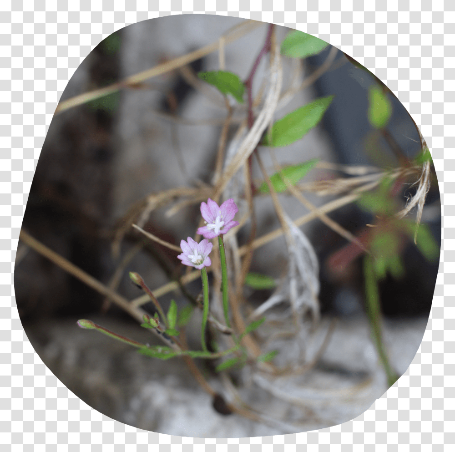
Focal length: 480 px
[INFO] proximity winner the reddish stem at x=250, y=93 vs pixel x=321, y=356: the reddish stem at x=250, y=93
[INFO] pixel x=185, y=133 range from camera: 165 mm
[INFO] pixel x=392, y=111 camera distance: 120 mm
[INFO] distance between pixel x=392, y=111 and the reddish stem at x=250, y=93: 37 mm
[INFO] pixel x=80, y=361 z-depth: 140 mm
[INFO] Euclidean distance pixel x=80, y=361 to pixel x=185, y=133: 81 mm
